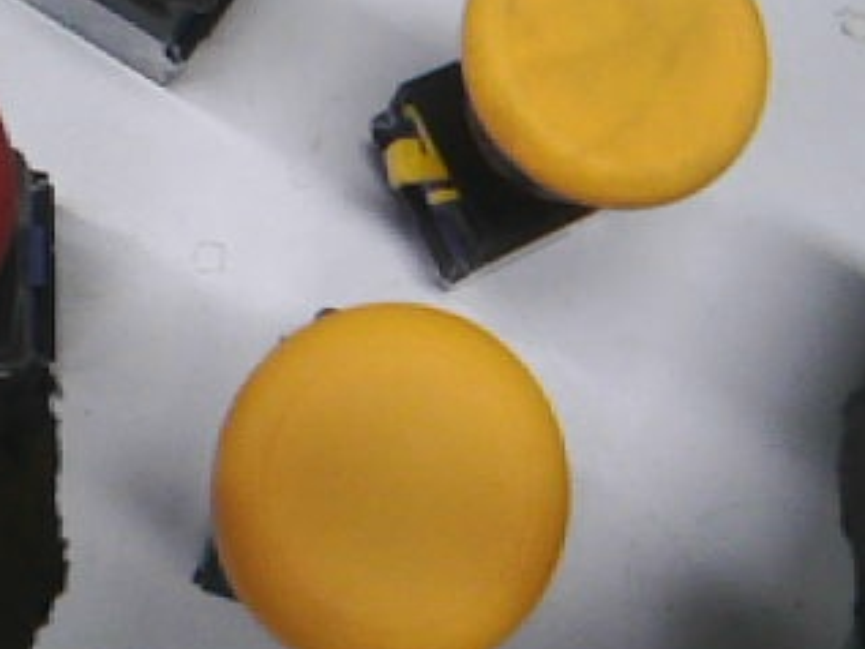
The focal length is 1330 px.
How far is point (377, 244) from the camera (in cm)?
22.3
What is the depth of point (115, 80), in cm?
22.1
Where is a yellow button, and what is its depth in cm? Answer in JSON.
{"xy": [391, 484], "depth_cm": 14.1}
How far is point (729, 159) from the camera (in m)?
0.160
